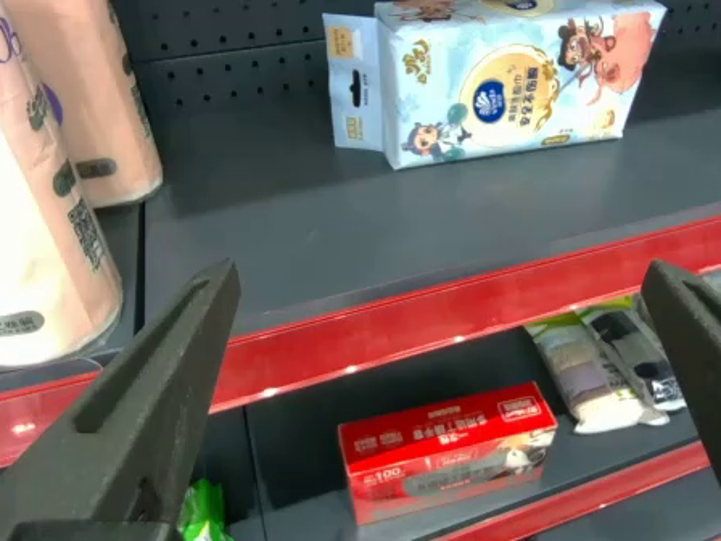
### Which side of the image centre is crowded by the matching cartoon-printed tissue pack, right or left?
Right

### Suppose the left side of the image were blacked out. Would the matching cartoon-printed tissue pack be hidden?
No

